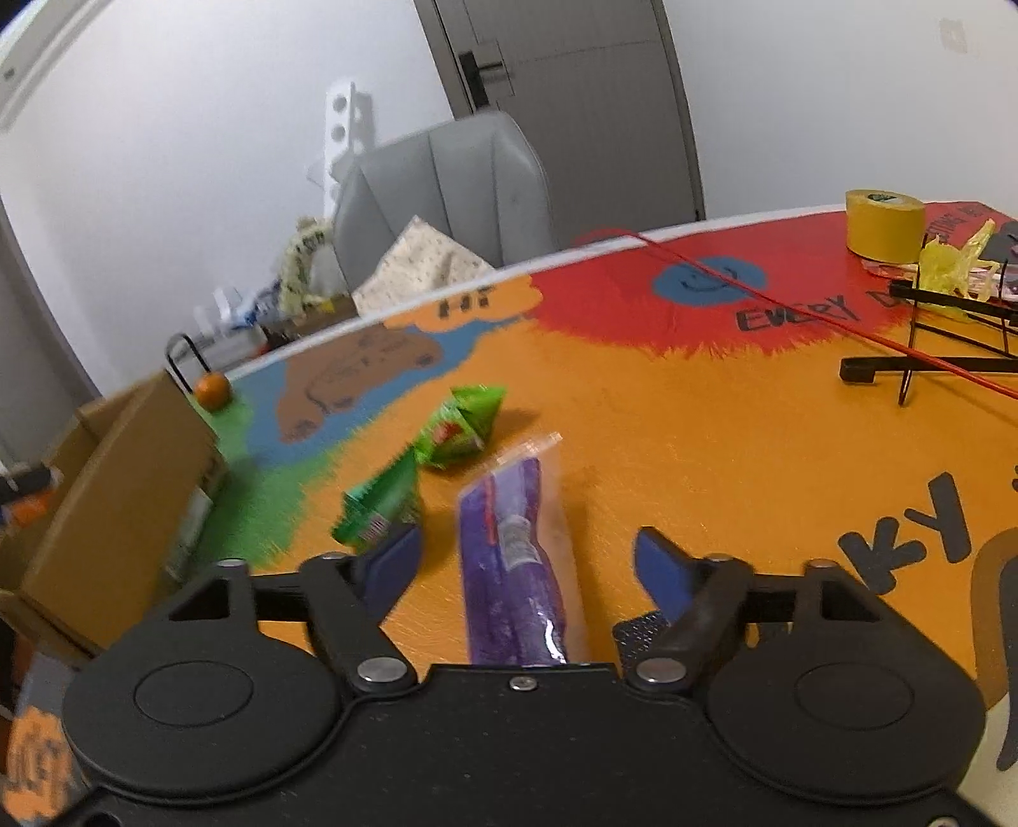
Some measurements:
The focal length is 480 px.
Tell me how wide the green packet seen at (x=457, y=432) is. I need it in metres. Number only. 0.033
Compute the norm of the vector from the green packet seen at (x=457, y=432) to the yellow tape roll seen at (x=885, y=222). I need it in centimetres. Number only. 37.8
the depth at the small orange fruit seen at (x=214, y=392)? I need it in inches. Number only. 16.9
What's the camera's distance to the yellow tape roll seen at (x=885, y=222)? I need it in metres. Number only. 0.285
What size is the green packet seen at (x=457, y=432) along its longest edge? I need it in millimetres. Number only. 54
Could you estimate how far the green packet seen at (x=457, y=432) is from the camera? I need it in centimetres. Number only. 25.4
